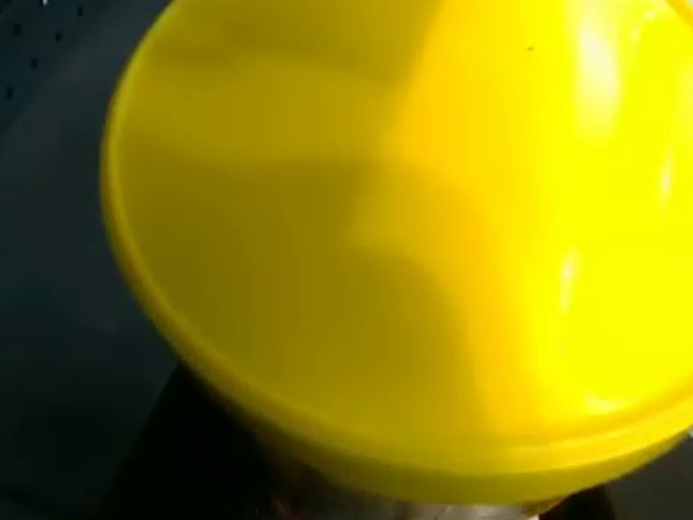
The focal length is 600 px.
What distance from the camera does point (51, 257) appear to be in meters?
0.296

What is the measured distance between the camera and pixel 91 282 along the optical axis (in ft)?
0.954

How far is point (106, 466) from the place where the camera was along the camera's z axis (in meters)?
0.250

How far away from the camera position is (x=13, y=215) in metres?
0.307

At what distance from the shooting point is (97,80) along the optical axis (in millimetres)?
361

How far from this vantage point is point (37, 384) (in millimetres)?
264

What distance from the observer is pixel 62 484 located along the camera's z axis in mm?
244

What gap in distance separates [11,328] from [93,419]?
0.201 ft

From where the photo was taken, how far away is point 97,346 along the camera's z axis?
0.902 ft

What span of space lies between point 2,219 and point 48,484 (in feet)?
0.459

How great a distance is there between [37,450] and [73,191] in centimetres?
13.5

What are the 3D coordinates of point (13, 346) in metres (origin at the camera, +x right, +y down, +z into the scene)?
(-0.153, 0.040, 0.272)

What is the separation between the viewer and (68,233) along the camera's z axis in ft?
0.996

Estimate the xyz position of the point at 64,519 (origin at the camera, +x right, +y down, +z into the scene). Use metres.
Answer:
(-0.114, 0.105, 0.238)

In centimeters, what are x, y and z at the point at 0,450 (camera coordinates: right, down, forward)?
(-14.6, 8.0, 24.9)
